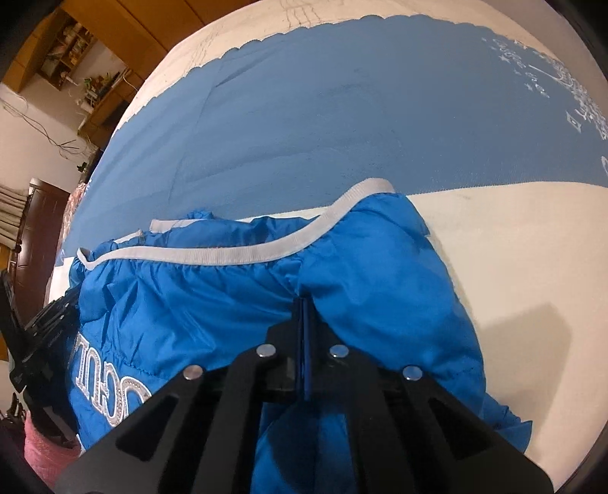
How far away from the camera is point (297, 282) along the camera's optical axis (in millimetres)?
114

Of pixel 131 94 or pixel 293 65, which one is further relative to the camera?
pixel 131 94

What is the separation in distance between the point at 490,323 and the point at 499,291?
19 millimetres

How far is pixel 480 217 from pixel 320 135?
0.121 metres

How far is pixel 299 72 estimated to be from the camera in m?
0.183

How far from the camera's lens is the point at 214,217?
0.162m

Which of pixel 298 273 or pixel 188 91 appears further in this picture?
pixel 188 91

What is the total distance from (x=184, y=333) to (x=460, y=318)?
0.143m

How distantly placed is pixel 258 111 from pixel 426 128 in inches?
5.62

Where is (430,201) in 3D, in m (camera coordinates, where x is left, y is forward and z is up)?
(-0.075, 0.119, 0.027)

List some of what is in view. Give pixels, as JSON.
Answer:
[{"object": "lettering", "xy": [110, 395]}]

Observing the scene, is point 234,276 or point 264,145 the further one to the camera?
point 264,145

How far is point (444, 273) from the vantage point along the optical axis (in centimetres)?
9.1

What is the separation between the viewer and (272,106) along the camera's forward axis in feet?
0.586

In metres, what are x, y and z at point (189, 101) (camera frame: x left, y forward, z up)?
(0.147, 0.235, 0.193)

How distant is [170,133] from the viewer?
22.4 centimetres

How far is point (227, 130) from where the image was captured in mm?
187

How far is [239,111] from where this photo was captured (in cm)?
19.0
